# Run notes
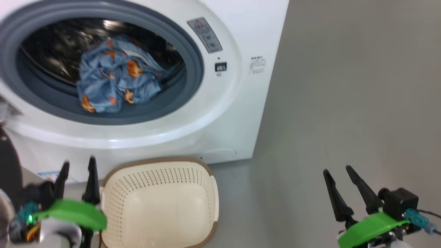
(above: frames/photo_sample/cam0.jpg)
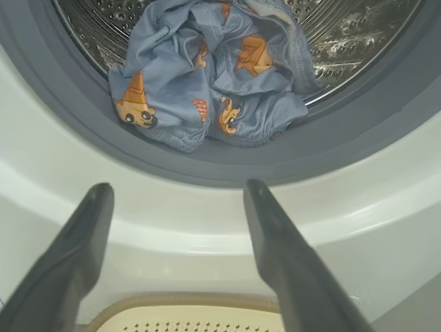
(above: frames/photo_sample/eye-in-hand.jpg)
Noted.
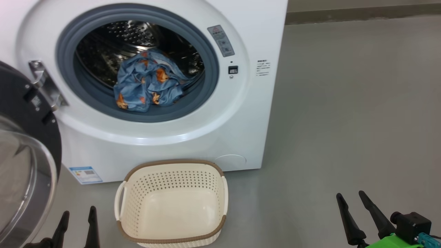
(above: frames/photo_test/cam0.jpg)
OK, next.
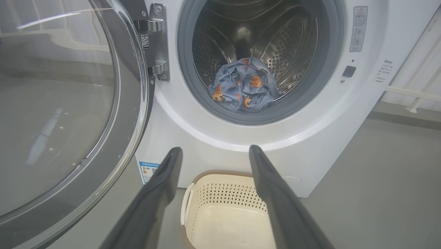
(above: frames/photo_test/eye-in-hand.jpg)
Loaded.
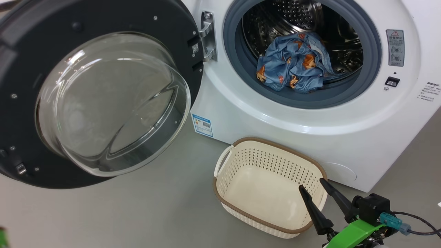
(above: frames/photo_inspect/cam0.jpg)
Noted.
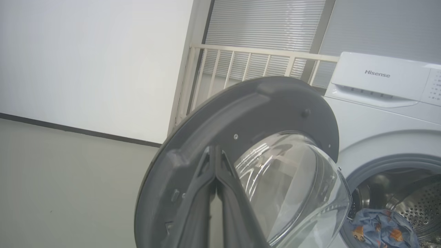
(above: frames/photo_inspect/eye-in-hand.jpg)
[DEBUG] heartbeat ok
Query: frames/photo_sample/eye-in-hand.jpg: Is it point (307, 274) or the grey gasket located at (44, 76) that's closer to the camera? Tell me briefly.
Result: Point (307, 274).
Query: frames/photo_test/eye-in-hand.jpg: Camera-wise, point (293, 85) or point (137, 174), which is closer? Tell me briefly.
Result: Point (293, 85) is closest.
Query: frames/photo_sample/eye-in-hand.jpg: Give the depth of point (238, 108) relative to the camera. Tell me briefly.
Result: It's about 28.3 cm away.
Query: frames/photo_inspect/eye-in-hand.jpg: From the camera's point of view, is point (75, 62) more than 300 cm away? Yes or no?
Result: No.
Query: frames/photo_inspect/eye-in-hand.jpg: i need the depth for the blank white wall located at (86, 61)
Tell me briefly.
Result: Roughly 123.6 cm.
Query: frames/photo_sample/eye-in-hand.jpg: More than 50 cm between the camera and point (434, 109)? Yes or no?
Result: No.
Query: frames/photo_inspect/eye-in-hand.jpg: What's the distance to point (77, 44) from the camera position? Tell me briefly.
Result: I'd say 119.3 cm.
